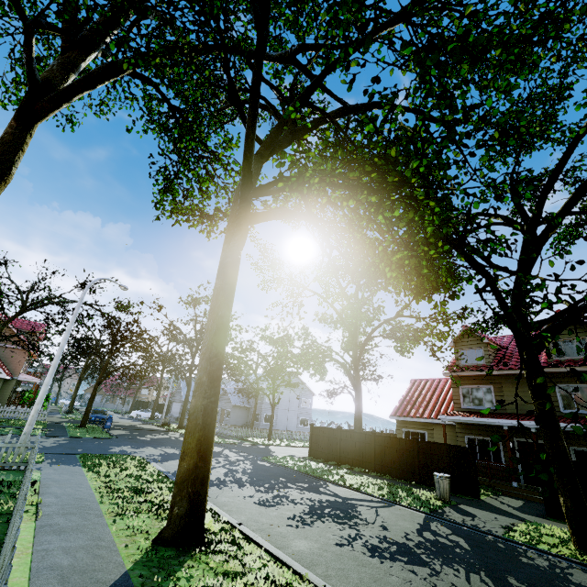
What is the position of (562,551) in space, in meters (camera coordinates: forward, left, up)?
(8.07, -7.40, -7.10)

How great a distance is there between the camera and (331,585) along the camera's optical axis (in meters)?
5.23

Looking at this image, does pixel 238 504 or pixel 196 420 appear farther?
pixel 238 504

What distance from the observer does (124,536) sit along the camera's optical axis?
594 cm

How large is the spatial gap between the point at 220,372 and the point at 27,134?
1204cm

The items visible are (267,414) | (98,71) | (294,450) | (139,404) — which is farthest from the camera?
(139,404)

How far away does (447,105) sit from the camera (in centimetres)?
524

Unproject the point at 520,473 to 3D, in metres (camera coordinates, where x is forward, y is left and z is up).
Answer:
(4.14, -3.20, -2.54)

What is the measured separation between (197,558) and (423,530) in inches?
264

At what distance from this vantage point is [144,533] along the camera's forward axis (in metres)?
6.20

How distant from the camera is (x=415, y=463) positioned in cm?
1557

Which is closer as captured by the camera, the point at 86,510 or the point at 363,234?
the point at 86,510

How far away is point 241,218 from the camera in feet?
27.0

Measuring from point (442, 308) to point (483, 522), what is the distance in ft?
25.6

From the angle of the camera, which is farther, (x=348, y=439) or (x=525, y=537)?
(x=348, y=439)

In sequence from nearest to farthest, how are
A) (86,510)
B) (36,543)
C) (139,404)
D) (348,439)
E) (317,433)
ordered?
(36,543) → (86,510) → (348,439) → (317,433) → (139,404)

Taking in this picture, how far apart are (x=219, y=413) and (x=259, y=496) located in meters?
41.3

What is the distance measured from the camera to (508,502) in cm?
1287

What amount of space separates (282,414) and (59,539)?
142 feet

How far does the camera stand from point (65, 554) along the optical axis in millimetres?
4996

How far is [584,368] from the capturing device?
48.9 ft

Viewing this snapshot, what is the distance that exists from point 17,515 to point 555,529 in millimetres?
14244

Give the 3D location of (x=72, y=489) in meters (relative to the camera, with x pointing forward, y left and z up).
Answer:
(8.50, 6.39, -5.67)
